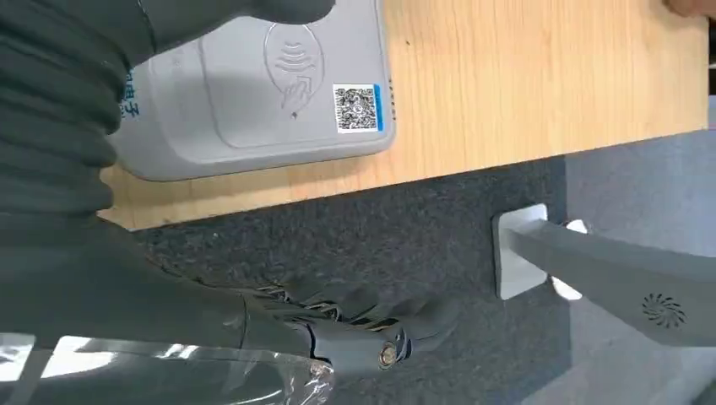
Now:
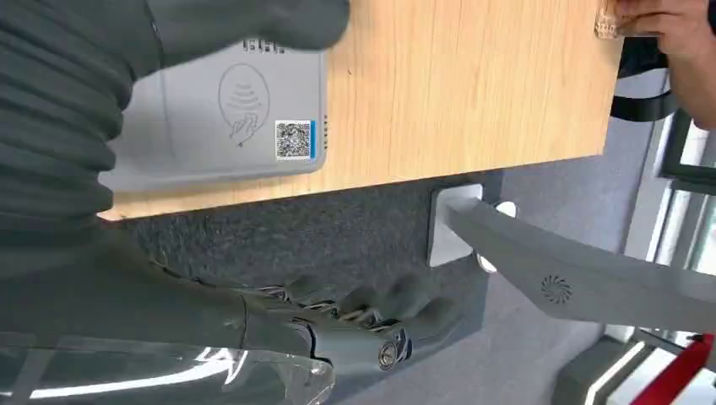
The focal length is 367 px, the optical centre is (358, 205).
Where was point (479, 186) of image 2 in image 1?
[542, 207]
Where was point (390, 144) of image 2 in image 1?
[463, 124]
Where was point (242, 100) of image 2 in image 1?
[293, 61]
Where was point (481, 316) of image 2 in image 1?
[569, 353]
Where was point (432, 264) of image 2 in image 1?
[504, 296]
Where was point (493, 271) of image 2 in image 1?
[576, 297]
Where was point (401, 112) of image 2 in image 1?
[470, 86]
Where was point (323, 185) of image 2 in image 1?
[393, 174]
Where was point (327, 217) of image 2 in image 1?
[384, 255]
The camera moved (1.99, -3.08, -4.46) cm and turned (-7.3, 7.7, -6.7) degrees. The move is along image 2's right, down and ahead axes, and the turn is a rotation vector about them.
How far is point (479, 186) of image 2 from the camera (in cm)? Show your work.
Match in image 1: (542, 207)
Lens distortion: small
Corrected for the turn = (542, 207) rotated by (7.3, -7.7, 6.7) degrees = (486, 179)
Disparity in x = 486 − 479 = 7 px, too small to triangulate
Depth by eye ≈ 155.4 cm
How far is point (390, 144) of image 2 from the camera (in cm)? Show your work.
Match in image 1: (463, 124)
Lens distortion: small
Corrected for the turn = (463, 124) rotated by (7.3, -7.7, 6.7) degrees = (425, 87)
Disparity in y = 87 − 144 = -57 px
Pixels from centre = 87 − 205 = -118 px
Depth = (focal length × move down − pixels from centre × move ahead) / disparity = (367 × (-3.08) − (-118) × (-4.46)) / (-57) = (-1130.36 − 526.28) / (-57) = -1656.64 / (-57) = 29.1 cm
